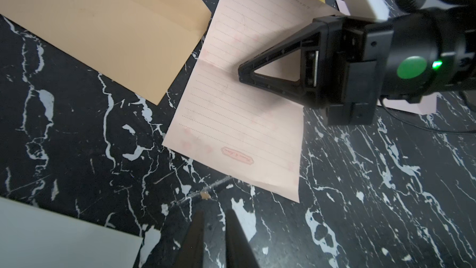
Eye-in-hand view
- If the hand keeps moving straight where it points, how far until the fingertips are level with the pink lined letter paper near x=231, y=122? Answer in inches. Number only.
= 3.9
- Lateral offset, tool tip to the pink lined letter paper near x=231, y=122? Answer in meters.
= 0.015 to the right
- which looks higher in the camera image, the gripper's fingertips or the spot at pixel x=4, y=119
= the spot at pixel x=4, y=119
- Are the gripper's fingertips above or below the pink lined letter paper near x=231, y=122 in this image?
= below
